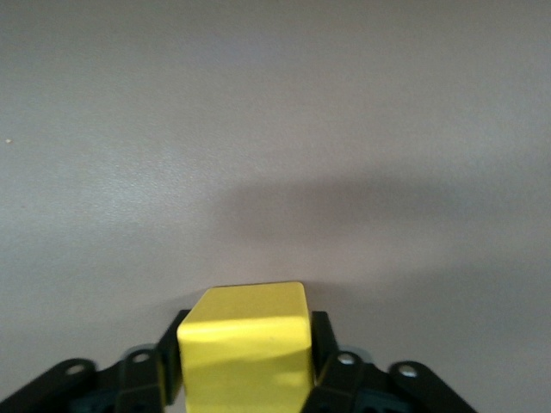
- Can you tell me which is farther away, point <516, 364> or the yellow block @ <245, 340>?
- Point <516, 364>.
